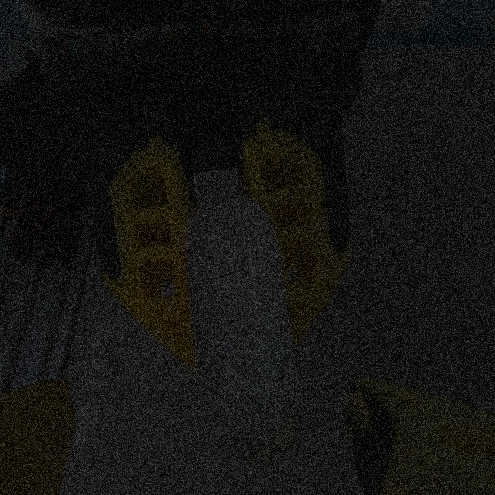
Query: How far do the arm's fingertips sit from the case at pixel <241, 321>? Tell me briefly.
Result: Around 0.022 m, I'd say.
